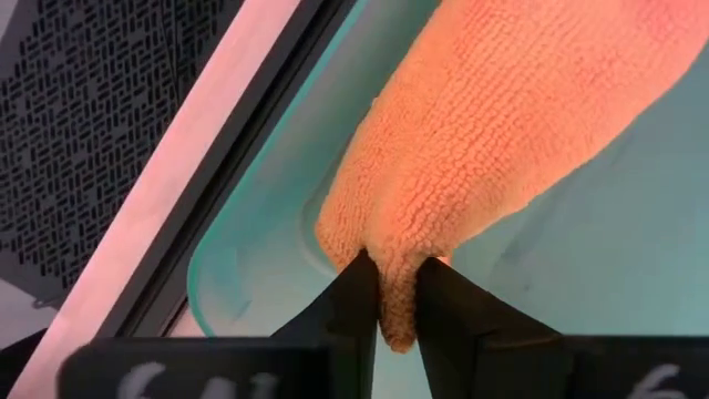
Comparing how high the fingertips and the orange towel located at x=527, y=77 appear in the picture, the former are lower.
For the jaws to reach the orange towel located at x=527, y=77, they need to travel 1 inch right, 2 inches up and 0 inches forward.
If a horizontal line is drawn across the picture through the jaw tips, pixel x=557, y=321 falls below it.
